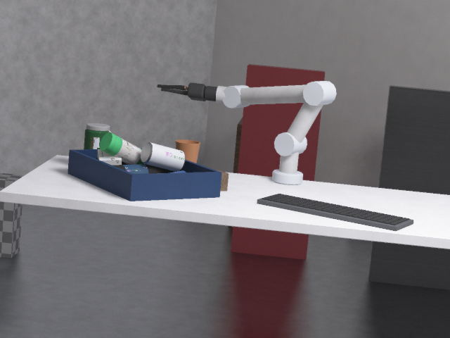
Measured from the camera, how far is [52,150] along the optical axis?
21.933 ft

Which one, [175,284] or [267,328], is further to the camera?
[175,284]

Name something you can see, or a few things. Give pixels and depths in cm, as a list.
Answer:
- can [162,157]: 346.5 cm
- bottle [121,149]: 347.6 cm

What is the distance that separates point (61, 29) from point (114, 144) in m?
3.250

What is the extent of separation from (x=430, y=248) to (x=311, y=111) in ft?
6.191

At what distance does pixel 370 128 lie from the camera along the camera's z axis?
6.183 m

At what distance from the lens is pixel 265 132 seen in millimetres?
5599

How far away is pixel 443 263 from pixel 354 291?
46.2cm

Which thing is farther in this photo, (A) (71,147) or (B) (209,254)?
(A) (71,147)

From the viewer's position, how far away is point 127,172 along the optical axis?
10.721ft

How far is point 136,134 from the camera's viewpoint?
7020 mm

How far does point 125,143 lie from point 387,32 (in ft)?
9.459

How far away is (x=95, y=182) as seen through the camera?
11.244 feet

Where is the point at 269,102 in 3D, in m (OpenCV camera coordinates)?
(0.146, -0.218, 3.815)

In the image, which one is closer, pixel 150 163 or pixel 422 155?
pixel 150 163

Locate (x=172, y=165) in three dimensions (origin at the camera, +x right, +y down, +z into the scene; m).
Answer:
(-0.157, -0.009, 3.491)

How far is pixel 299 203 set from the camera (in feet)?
10.996

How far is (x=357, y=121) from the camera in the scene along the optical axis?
6.257 m
